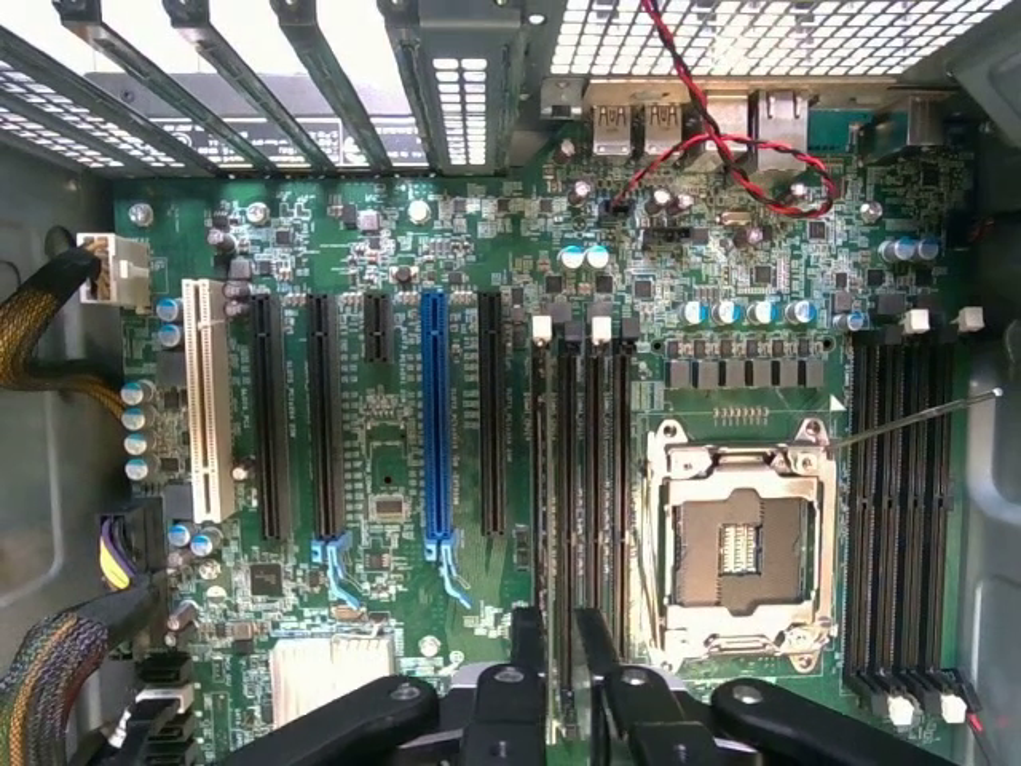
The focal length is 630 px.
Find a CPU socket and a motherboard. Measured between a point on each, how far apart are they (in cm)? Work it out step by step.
CPU socket: pixel (745, 557), depth ≈ 24.4 cm
Motherboard: pixel (434, 406), depth ≈ 23.1 cm
Difference in the image plane ≈ 13.4 cm
Depth difference = 24.4 - 23.1 = 1.3 cm
Total distance = √(difference in the image plane² + depth difference²) = √(13.4² + 1.3²) = 13.5 cm
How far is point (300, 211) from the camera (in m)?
0.229
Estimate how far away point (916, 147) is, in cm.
21.4
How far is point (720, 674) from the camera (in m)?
0.247
